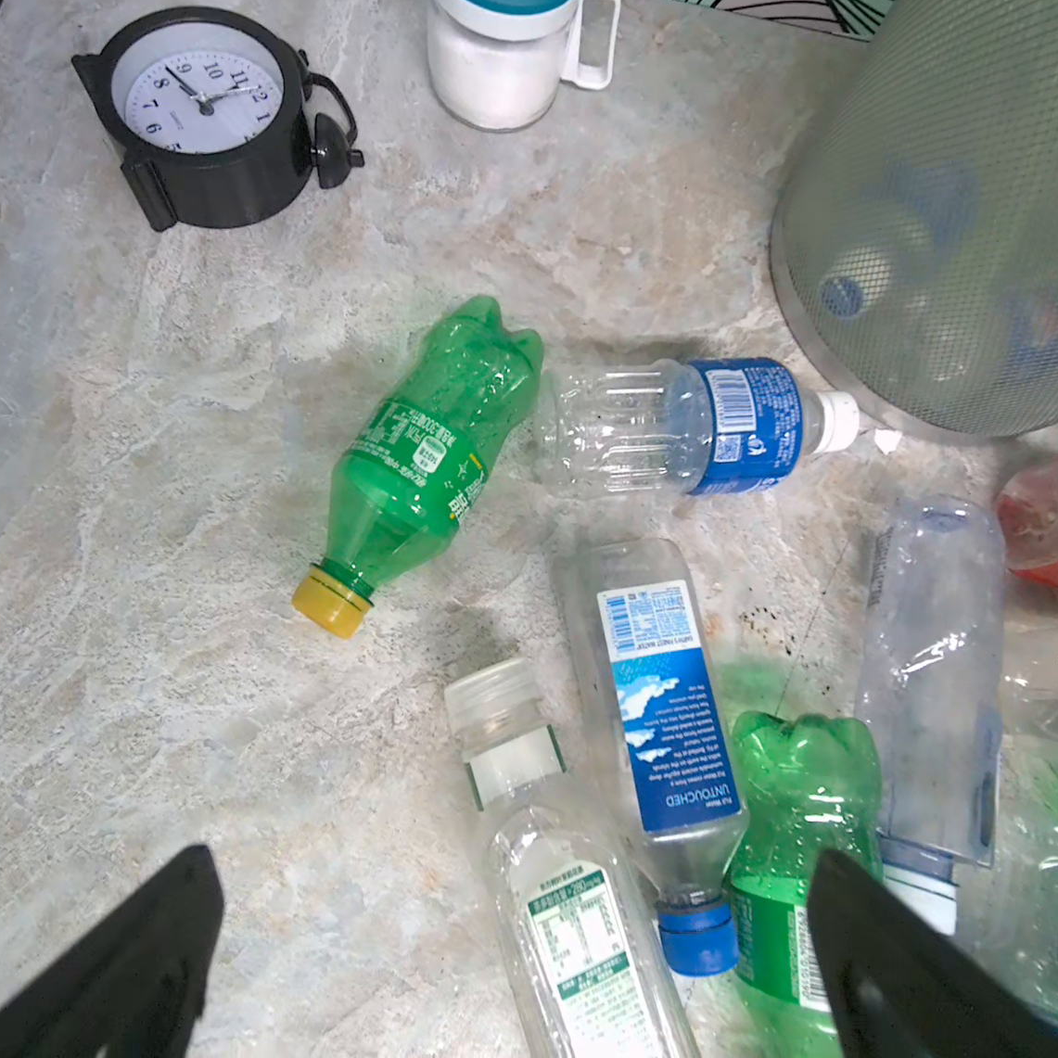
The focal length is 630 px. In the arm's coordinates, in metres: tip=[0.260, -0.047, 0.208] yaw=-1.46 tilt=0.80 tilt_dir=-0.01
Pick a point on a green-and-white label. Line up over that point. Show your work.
Green-and-white label: at (571, 909)
Spot straight below the gripper: (453, 786)
Offset right in the picture ≈ 0.041 m
Offset up in the picture ≈ -0.036 m
Picture right, in the arm's axes = (cos(yaw), sin(yaw)) = (cos(-1.46), sin(-1.46)) = (0.111, -0.994)
Picture up, in the arm's axes = (-sin(yaw), cos(yaw)) = (0.994, 0.111)
Move = offset right × picture right + offset up × picture up = 0.041 × (0.111, -0.994) + (-0.036) × (0.994, 0.111) = (-0.031, -0.045) m
New position = tip + move = (0.260, -0.047) + (-0.031, -0.045) = (0.229, -0.092) m
Length of the move = √((-0.031)² + (-0.045)²) = 0.055 m
Lined up before the move (within 0.02 m)? 0.055 ≥ 0.02, so no
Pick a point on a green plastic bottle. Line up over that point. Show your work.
Green plastic bottle: at (411, 472)
Spot straight below the gripper: (453, 786)
Offset right in the picture ≈ -0.023 m
Offset up in the picture ≈ 0.118 m
Picture right, in the arm's axes = (cos(yaw), sin(yaw)) = (cos(-1.46), sin(-1.46)) = (0.111, -0.994)
Picture up, in the arm's axes = (-sin(yaw), cos(yaw)) = (0.994, 0.111)
Move = offset right × picture right + offset up × picture up = -0.023 × (0.111, -0.994) + 0.118 × (0.994, 0.111) = (0.115, 0.036) m
New position = tip + move = (0.260, -0.047) + (0.115, 0.036) = (0.375, -0.011) m
Length of the move = √(0.115² + 0.036²) = 0.121 m
Lined up before the move (within 0.02 m)? 0.121 ≥ 0.02, so no
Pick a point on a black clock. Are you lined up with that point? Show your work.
Black clock: at (195, 82)
Spot straight below the gripper: (453, 786)
Offset right in the picture ≈ -0.146 m
Offset up in the picture ≈ 0.330 m
Picture right, in the arm's axes = (cos(yaw), sin(yaw)) = (cos(-1.46), sin(-1.46)) = (0.111, -0.994)
Picture up, in the arm's axes = (-sin(yaw), cos(yaw)) = (0.994, 0.111)
Move = offset right × picture right + offset up × picture up = -0.146 × (0.111, -0.994) + 0.330 × (0.994, 0.111) = (0.312, 0.182) m
New position = tip + move = (0.260, -0.047) + (0.312, 0.182) = (0.572, 0.135) m
Length of the move = √(0.312² + 0.182²) = 0.361 m
Lined up (within 0.02 m)? 0.361 ≥ 0.02, so no
